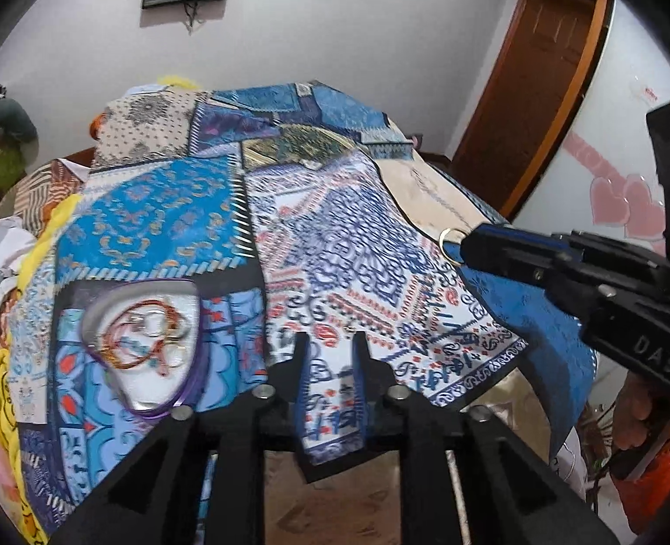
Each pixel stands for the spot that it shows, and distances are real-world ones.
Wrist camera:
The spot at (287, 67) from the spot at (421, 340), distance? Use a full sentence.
The spot at (287, 67) and the spot at (421, 340) sit about 58.4in from each other.

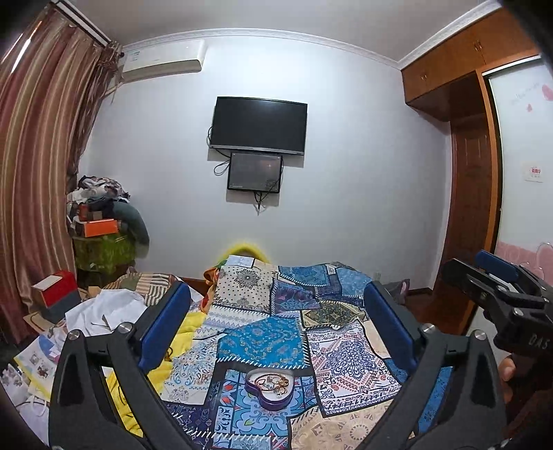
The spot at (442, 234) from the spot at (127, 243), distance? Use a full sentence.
The spot at (442, 234) and the spot at (127, 243) sit about 121.9in from each other.

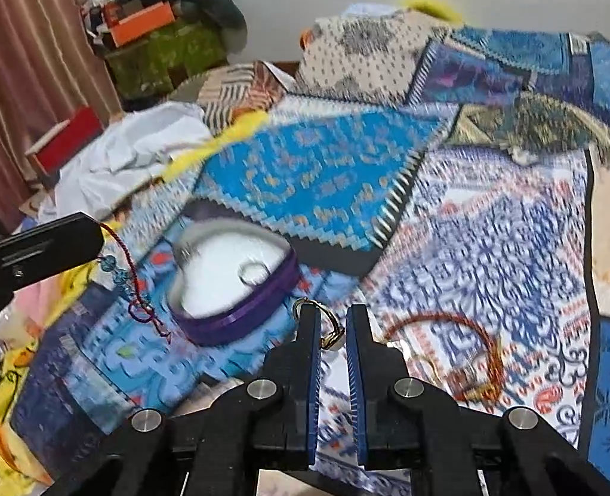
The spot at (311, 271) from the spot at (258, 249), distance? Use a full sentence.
The spot at (311, 271) and the spot at (258, 249) sit about 1.7in from each other.

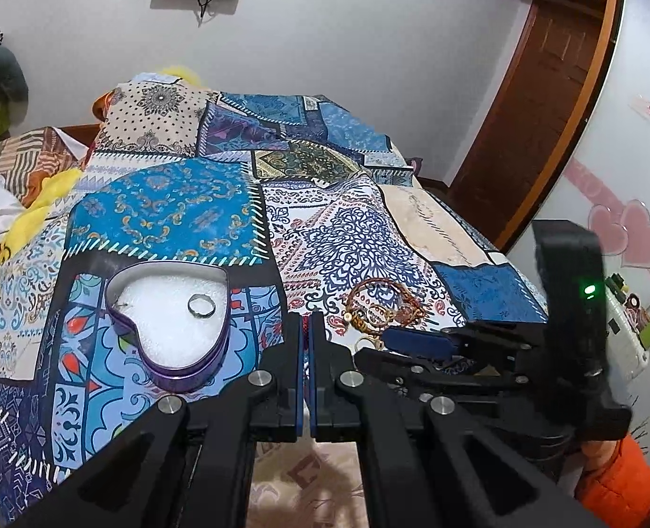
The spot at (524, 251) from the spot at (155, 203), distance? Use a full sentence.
The spot at (524, 251) and the spot at (155, 203) sit about 55.1in from each other.

